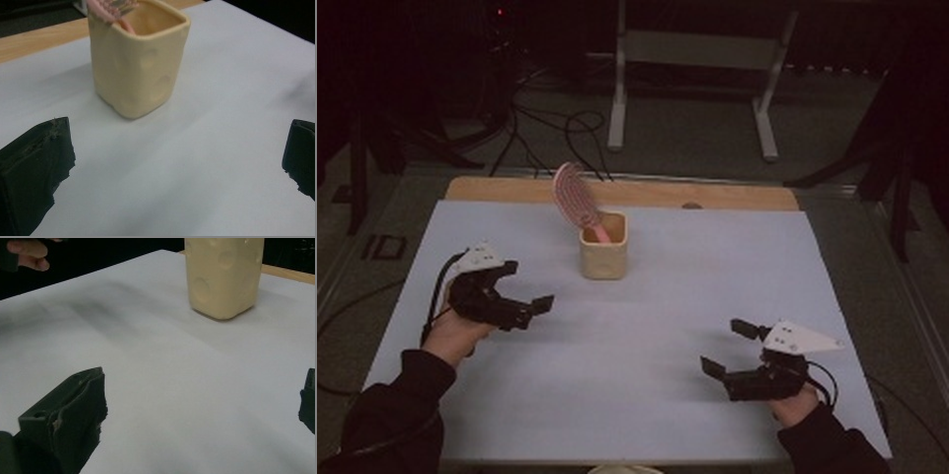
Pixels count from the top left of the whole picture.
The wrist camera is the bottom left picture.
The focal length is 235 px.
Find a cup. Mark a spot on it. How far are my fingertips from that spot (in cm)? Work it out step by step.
Where the fingertips would meet: pixel (197, 380), depth ≈ 11.2 cm
Cup: pixel (226, 275), depth ≈ 27.9 cm
Forward = object depth - fingertip depth = 27.9 - 11.2 = 16.7 cm
Right of the fingertips ≈ 4.8 cm
Down from the fingertips ≈ -11.6 cm
Distance = √(forward² + right² + down²) = √(16.7² + 4.8² + (-11.6)²) = 20.9 cm
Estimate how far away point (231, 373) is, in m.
0.247
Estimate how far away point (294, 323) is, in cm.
30.7
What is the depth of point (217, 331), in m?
0.310
